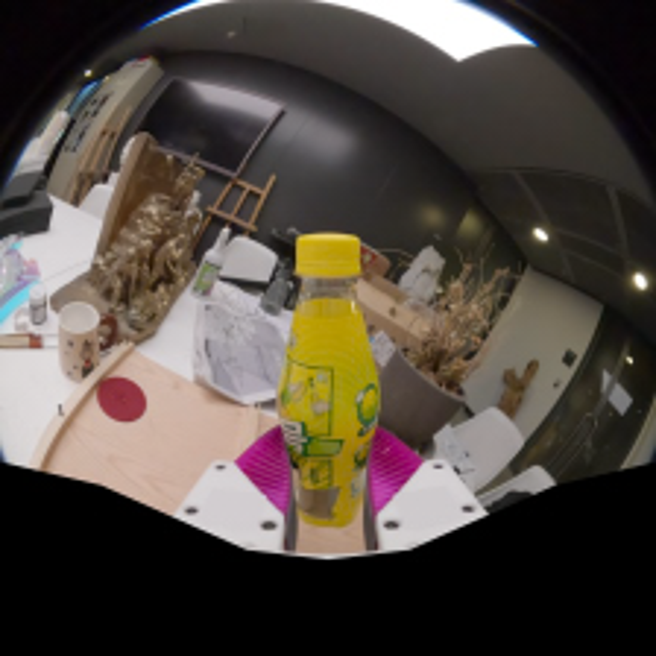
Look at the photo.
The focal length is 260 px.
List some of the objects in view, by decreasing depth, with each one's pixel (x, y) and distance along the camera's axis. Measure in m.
gold sculpture: [516, 388]; 2.609 m
crumpled white plastic bag: [420, 279]; 2.240 m
small wooden ladder: [247, 226]; 2.072 m
white chair: [247, 262]; 1.639 m
white chair: [490, 437]; 1.132 m
gray planter: [414, 411]; 0.513 m
gold sculpture: [150, 262]; 0.502 m

